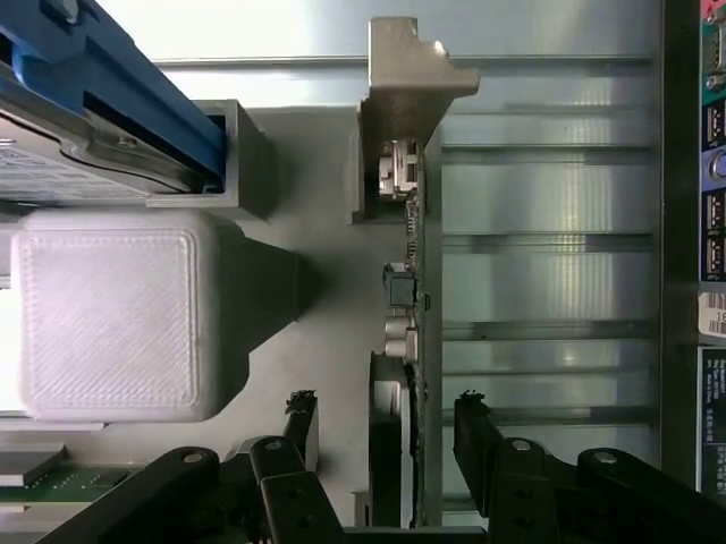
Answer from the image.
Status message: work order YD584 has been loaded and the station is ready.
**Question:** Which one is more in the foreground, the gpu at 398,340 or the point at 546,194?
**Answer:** gpu

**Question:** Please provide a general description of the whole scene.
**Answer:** The photo looks down past two black gripper fingers at a circuit card with a metal bracket, standing on edge near the centre. To the left are a white, rounded block-like object and a blue part in a grey holder, while ribbed metal lies to the right. A row of computer ports is partly visible along the right edge.

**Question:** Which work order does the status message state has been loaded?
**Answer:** The loaded work order is YD584.

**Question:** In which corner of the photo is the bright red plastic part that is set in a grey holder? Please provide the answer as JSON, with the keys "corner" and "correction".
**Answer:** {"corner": "upper left", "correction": "The plastic part set in the grey holder is blue, not red."}

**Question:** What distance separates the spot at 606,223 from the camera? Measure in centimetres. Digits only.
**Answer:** 20

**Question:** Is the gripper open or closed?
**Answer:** The gripper is open.

